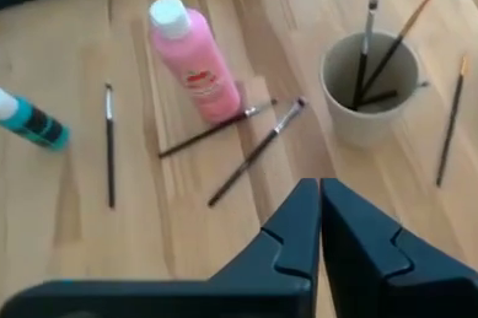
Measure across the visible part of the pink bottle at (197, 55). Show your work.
Actual span: about 4.4 cm
Endpoints: (170, 69), (217, 46)
Apparent span = sqrt((217 - 170)^2 + (69 - 46)^2) = 52 px
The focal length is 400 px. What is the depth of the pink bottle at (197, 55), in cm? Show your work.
Distance from the camera = focal length * actual span / apparent span = 400 * 4.4 / 52 = 33.8 cm
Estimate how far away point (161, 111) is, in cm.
45.8
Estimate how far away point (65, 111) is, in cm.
47.1
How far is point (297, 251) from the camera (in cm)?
6.5
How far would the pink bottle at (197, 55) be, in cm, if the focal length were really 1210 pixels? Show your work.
Distance from the camera = focal length * actual span / apparent span = 1210 * 4.4 / 52 = 102.4 cm
